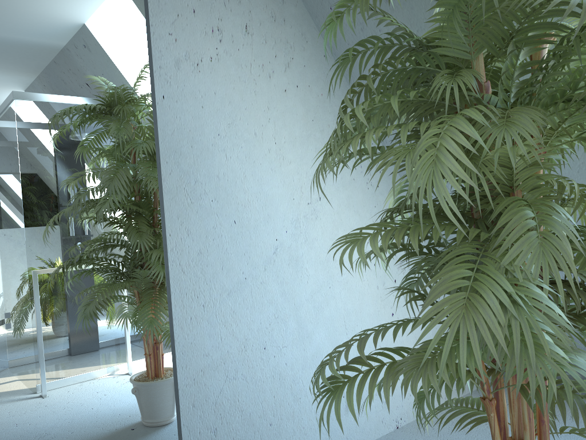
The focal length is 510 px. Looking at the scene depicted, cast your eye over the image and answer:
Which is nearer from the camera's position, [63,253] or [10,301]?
[10,301]

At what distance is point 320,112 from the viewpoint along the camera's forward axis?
228cm

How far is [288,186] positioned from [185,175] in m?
0.48

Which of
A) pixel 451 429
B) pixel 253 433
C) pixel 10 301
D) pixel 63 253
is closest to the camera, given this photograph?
pixel 10 301

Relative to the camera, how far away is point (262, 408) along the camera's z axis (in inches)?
79.2

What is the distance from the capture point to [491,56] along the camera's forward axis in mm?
1307

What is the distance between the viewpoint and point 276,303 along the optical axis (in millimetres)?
2078

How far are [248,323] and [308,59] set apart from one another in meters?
1.17

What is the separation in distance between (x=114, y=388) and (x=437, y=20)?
1.45 meters

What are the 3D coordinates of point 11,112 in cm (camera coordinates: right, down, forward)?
(-84, -32, 151)

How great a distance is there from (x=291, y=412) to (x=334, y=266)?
2.11ft

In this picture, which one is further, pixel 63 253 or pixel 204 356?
pixel 204 356

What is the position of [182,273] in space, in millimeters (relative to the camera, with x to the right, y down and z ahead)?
(-397, 192, 1820)

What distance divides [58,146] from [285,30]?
1086 mm

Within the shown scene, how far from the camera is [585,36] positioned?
0.96 meters

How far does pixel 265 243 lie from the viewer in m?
2.06

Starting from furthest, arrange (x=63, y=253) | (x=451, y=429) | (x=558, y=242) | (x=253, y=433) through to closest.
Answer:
(x=451, y=429) > (x=253, y=433) > (x=63, y=253) > (x=558, y=242)

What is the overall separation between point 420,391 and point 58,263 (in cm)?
113

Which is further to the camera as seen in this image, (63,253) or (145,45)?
(145,45)

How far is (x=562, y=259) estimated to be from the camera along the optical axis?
883 millimetres

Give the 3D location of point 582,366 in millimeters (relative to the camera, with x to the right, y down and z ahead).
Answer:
(507, 256, 888)

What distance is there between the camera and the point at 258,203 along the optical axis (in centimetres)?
205

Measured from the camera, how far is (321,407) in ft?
7.23
